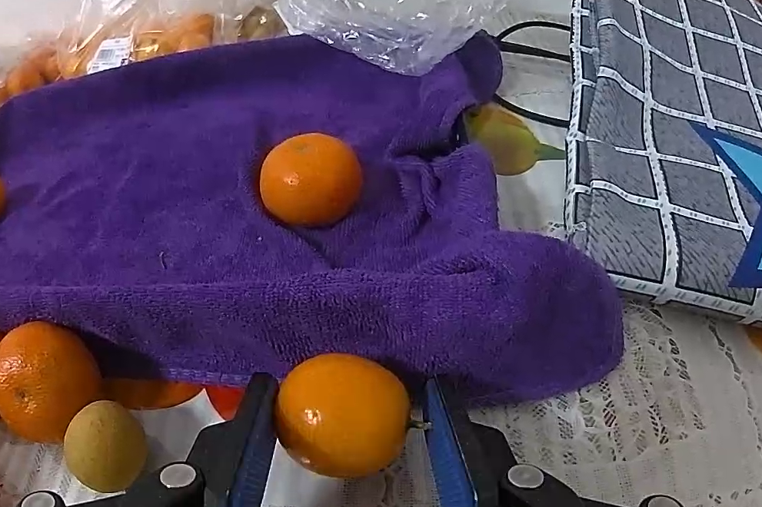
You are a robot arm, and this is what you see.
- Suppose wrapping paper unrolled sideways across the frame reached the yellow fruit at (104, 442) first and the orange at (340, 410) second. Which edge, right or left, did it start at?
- Left.
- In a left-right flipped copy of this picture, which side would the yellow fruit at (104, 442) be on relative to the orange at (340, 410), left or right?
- Right.
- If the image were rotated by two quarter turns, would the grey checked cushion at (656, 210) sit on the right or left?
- Left.
